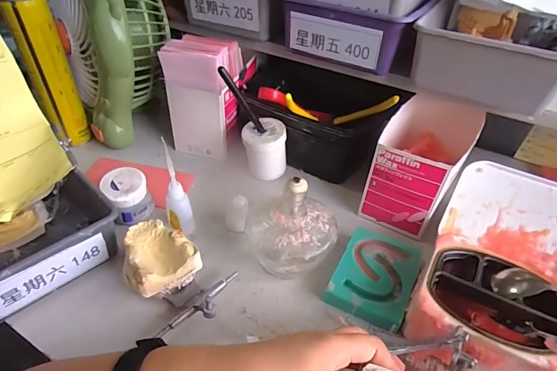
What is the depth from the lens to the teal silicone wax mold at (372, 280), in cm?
38.2
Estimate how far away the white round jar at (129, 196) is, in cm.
42.7
